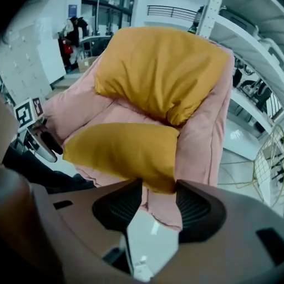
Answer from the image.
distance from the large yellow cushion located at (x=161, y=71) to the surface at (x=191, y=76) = 95 millimetres
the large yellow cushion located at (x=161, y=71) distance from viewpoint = 212 millimetres
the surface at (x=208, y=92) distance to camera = 205 millimetres
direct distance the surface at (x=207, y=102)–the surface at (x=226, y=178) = 1087 millimetres
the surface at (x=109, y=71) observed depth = 264 millimetres
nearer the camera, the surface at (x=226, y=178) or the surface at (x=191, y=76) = the surface at (x=191, y=76)
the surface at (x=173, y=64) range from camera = 184 millimetres
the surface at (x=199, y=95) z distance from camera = 204 millimetres
